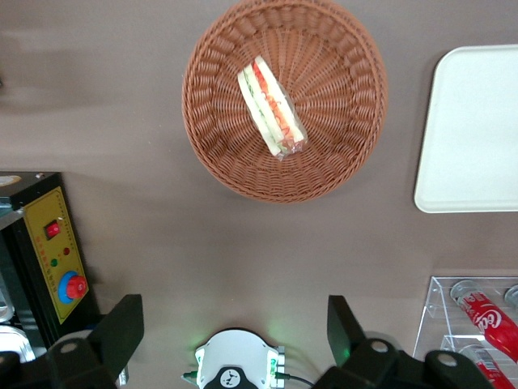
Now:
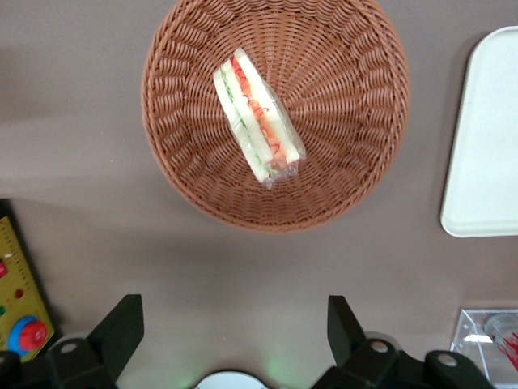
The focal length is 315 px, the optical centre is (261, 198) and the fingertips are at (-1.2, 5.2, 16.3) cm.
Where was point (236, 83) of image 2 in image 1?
[256, 82]
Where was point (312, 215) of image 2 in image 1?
[310, 189]
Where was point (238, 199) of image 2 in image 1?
[251, 176]
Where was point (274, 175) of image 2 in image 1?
[285, 151]
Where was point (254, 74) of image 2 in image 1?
[270, 76]
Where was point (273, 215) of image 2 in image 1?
[280, 189]
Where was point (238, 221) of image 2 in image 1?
[252, 192]
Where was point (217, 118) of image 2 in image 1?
[238, 110]
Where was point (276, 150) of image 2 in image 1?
[286, 132]
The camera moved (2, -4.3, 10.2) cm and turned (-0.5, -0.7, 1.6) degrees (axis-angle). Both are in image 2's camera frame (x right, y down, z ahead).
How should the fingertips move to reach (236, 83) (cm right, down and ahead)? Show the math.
Match in image 1: (256, 82)
Lens distortion: small
With the camera's turn undone = (256, 82) rotated by (0.5, 0.7, -1.6) degrees = (257, 79)
Shift in x = 257 - 236 = 21 px
Pixels from centre = 257 - 261 = -4 px
Depth = (focal length × move right - pixels from centre × move ahead) / shift = (315 × 2 - (-4) × 10.2) / 21 = (630 - (-40.8)) / 21 = 670.8 / 21 = 31.9 cm
Right of the camera = (x - centre x) × depth / focal length = (236 - 261) × 31.9 / 315 = -2.5 cm
Down from the camera = (y - centre y) × depth / focal length = (83 - 198) × 31.9 / 315 = -11.6 cm
Offset = (right, down, depth) - fingertips = (-2.5, -11.6, 31.9) - (-1.2, 5.2, 16.3) = (-1.3, -16.8, 15.6) cm
Is that point where the fingertips would close? no
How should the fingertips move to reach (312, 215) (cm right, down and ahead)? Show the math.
Match in image 1: (310, 189)
Lens distortion: small
With the camera's turn undone = (310, 189) rotated by (0.5, 0.7, -1.6) degrees = (314, 185)
Shift in y = 185 - 215 = -30 px
Pixels from centre = 185 - 198 = -13 px
Depth = (focal length × move down - pixels from centre × move ahead) / shift = (315 × (-4.3) - (-13) × 10.2) / (-30) = (-1354.5 - (-132.6)) / (-30) = -1221.9 / (-30) = 40.7 cm
Right of the camera = (x - centre x) × depth / focal length = (312 - 261) × 40.7 / 315 = 6.6 cm
Down from the camera = (y - centre y) × depth / focal length = (215 - 198) × 40.7 / 315 = 2.2 cm
Offset = (right, down, depth) - fingertips = (6.6, 2.2, 40.7) - (-1.2, 5.2, 16.3) = (7.8, -3.0, 24.4) cm
Is that point where the fingertips would close? no
